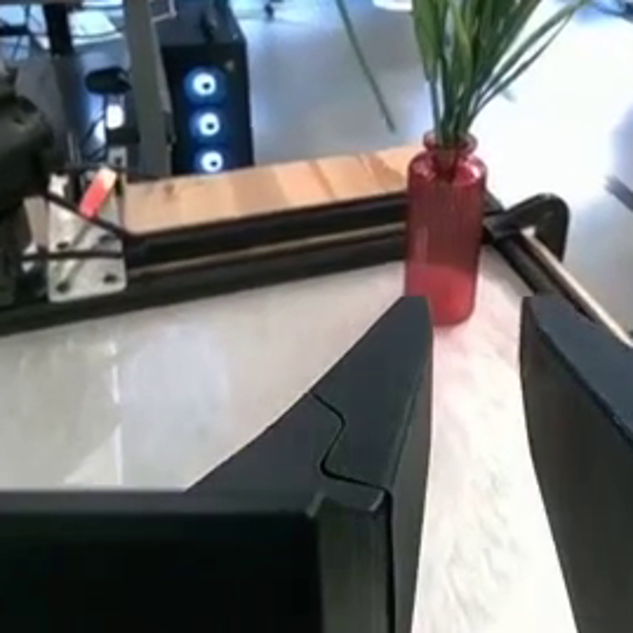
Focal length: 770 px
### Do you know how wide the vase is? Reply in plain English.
The physical width of the vase comes out to 4.7 centimeters.

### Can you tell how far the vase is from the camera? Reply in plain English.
From the lens, the vase is about 48.8 centimeters away.

